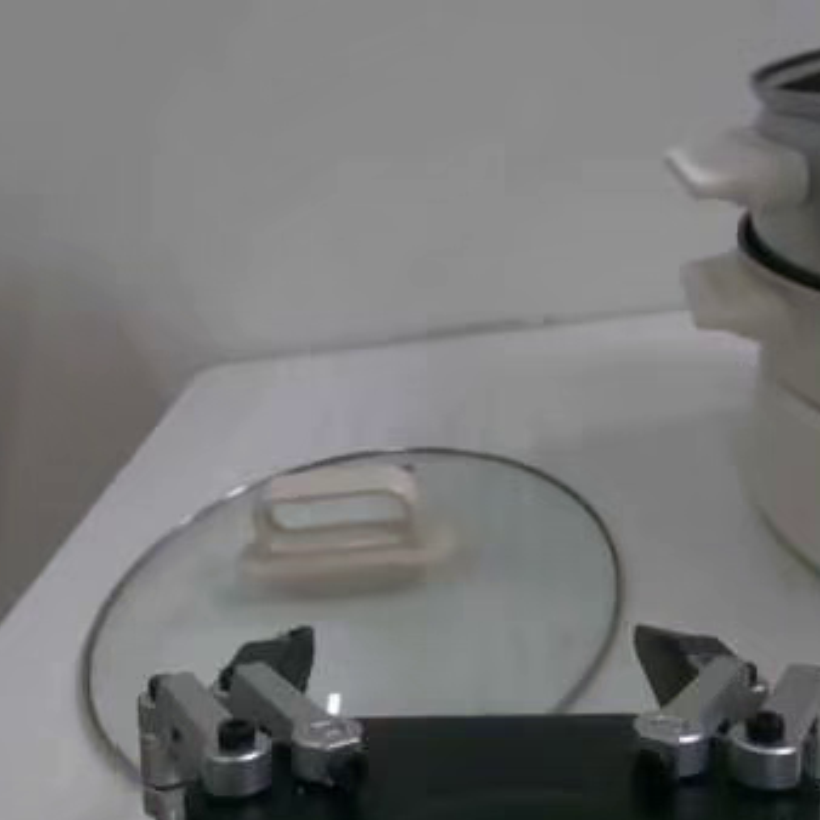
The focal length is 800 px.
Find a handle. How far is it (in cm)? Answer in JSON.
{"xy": [743, 168], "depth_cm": 32.4}
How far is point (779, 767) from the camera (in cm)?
14.8
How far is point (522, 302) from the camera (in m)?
0.724
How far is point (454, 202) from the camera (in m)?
0.685
